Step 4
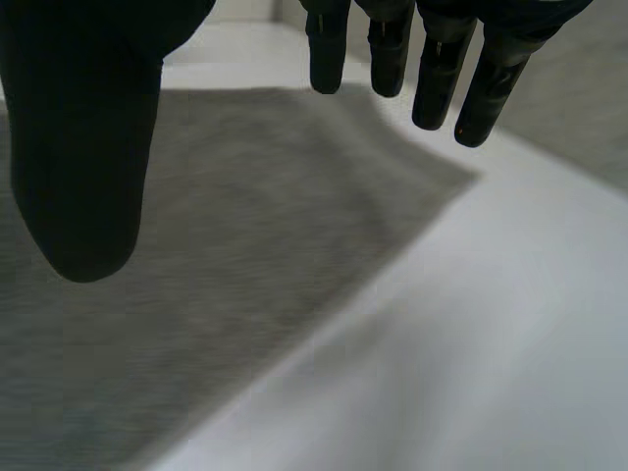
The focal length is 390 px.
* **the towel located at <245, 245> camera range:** 32.0cm
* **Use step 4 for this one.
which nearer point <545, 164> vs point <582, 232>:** Point <582, 232>
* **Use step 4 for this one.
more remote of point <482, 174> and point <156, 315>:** Point <482, 174>
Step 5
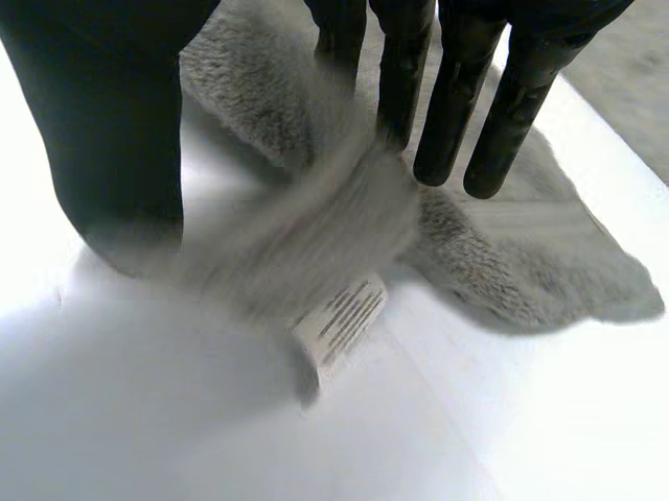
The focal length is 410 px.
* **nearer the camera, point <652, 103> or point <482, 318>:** Point <482, 318>
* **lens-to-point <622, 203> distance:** 46.4cm
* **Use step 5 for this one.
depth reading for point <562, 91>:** 53.4cm
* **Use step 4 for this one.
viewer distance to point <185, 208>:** 33.8cm
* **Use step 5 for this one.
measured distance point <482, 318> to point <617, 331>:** 14.0cm
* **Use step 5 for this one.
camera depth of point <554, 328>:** 35.0cm
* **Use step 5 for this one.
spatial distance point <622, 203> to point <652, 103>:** 15.6cm
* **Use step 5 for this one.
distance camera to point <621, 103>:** 53.3cm
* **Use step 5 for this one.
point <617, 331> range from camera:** 36.5cm
